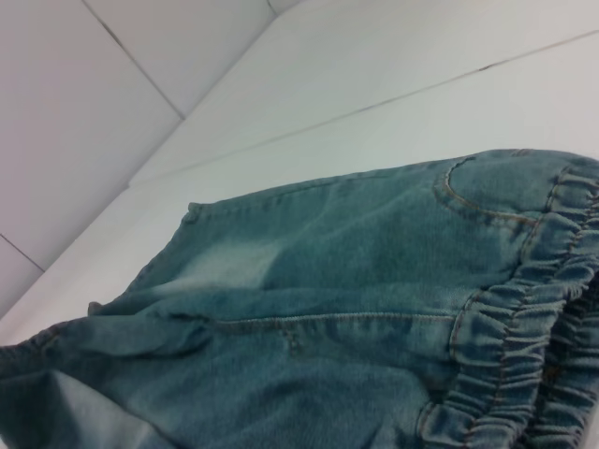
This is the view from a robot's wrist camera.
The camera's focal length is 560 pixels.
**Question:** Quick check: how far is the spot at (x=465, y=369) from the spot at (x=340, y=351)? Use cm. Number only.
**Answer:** 8

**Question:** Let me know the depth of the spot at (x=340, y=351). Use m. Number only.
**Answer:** 0.31

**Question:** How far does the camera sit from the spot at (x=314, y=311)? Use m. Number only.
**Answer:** 0.33

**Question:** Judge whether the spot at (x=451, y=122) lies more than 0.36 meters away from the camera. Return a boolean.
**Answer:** true

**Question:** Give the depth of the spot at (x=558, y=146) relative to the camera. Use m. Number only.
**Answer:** 0.36

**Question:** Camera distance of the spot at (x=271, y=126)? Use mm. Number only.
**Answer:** 750

